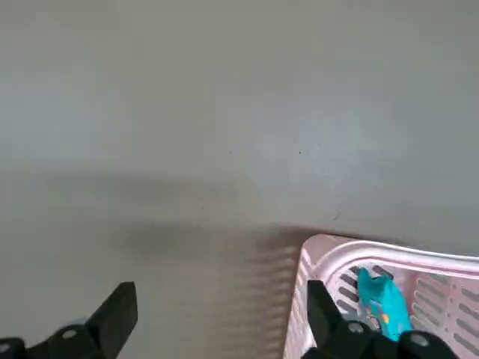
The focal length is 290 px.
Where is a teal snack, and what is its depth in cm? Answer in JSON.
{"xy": [382, 298], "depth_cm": 35.2}
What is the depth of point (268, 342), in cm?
39.9
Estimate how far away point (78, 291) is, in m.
0.39
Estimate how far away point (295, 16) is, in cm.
38.0
